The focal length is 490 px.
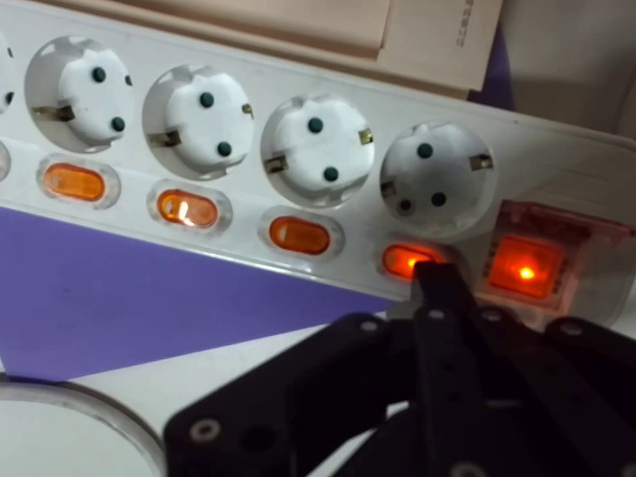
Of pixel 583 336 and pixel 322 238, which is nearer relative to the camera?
pixel 583 336

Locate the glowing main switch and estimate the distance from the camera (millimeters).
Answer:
[523, 265], 169 millimeters

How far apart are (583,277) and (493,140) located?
5.9cm

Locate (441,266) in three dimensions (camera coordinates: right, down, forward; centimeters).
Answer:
(4.2, 0.9, 16.1)

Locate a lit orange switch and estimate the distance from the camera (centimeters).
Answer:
[399, 260], 17.2 centimeters

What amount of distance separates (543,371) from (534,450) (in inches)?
0.67

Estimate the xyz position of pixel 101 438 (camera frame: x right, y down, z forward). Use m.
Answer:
(-0.107, 0.100, 0.249)

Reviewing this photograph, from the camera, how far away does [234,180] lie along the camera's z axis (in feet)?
0.57

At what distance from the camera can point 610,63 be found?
0.19 meters

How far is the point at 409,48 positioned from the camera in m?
0.17

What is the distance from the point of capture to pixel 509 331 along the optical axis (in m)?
0.12

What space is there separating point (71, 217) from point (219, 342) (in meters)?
0.09

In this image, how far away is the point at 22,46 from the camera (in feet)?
0.56

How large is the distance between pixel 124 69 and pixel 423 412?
0.16 metres

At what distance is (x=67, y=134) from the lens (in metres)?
0.19

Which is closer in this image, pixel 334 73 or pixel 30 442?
pixel 334 73

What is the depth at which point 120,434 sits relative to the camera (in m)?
0.24

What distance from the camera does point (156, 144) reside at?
17.9 centimetres

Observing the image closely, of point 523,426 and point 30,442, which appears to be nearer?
point 523,426
